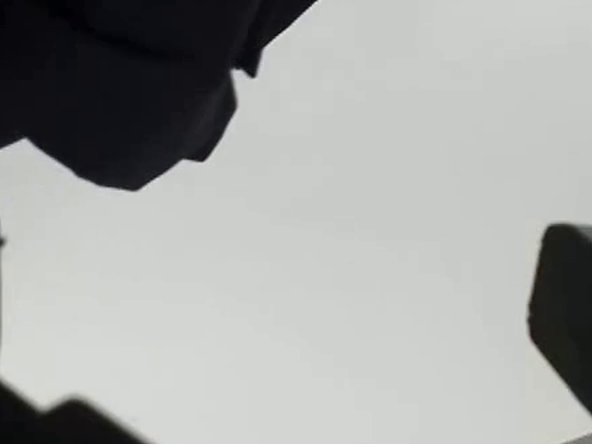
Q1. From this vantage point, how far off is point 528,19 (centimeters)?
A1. 61.9 cm

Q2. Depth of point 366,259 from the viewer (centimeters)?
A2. 70.7 cm

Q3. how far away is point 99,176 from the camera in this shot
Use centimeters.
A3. 34.5 cm

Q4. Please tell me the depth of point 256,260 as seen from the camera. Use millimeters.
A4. 690 mm

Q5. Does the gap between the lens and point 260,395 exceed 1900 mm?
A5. nope

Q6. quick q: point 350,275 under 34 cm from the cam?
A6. nope

